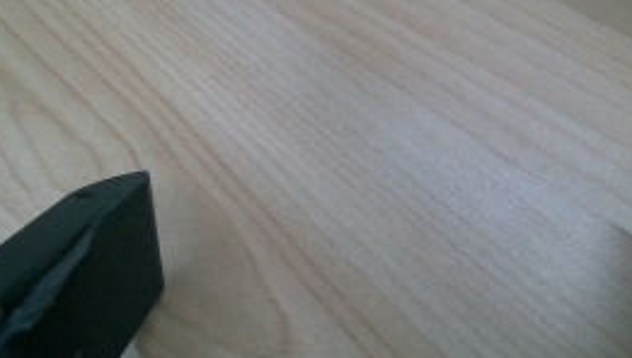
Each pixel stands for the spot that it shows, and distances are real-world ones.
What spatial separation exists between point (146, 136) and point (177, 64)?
0.95 inches

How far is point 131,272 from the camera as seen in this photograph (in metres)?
0.09

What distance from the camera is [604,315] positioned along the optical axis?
4.57 inches

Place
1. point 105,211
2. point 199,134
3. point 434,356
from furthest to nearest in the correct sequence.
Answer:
1. point 199,134
2. point 434,356
3. point 105,211

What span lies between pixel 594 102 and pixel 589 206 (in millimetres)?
32

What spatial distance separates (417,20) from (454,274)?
0.08 m

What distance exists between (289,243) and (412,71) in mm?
60

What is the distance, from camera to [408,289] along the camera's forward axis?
0.401 ft

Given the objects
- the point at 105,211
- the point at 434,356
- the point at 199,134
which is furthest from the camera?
the point at 199,134

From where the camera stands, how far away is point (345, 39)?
6.01 inches

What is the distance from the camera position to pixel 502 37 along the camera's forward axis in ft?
0.49

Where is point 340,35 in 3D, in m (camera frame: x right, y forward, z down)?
(0.007, 0.153, -0.043)

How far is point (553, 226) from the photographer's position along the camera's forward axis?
0.411 feet

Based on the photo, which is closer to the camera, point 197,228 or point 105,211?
point 105,211

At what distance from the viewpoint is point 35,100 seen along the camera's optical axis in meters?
0.15

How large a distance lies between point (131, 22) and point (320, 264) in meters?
0.09

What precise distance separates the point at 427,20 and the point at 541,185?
60 millimetres

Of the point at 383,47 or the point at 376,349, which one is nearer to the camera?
the point at 376,349

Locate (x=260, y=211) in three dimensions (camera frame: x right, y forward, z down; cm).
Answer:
(-1.3, 13.3, 0.8)

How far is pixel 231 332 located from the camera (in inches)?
4.79

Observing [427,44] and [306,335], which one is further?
[427,44]

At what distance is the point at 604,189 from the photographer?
128 millimetres

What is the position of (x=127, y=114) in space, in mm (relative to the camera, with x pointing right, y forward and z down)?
(-51, 147, -18)
